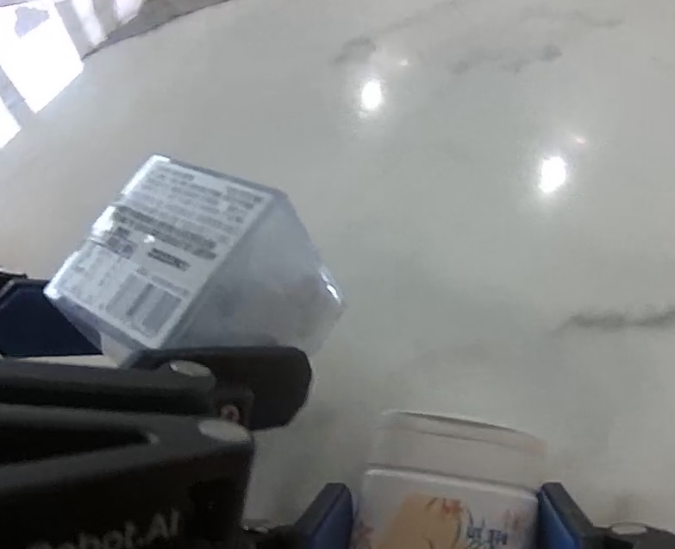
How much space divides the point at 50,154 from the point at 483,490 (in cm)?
23.9

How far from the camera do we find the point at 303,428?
0.18m

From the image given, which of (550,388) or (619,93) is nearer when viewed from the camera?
(550,388)

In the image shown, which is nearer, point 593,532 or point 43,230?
point 593,532

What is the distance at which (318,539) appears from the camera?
0.11m

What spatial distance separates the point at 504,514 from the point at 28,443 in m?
0.09

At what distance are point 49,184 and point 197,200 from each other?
0.503 feet

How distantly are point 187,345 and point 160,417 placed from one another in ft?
0.14

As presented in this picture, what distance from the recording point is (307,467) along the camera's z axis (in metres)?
0.17

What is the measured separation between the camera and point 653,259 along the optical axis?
0.19 m

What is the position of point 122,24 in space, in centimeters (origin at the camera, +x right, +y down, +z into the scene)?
(-11.8, -13.4, 31.6)

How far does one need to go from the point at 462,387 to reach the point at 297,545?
9.0 cm

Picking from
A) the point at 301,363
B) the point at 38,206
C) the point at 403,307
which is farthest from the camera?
the point at 38,206

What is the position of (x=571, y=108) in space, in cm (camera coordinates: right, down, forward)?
(8.6, -6.5, 22.9)

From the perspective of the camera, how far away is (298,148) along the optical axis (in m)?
0.24

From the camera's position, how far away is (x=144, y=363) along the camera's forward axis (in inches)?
4.50

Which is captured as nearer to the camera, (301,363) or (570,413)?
(301,363)

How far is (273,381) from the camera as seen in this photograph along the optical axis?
13.2cm

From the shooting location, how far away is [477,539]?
11.6cm

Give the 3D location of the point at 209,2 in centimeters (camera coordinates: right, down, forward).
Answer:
(-7.0, -14.0, 31.0)

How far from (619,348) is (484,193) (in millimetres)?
70

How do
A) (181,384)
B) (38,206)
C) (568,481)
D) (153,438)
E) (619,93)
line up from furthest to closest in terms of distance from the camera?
(38,206), (619,93), (568,481), (181,384), (153,438)

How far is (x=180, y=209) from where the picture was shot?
0.14 meters
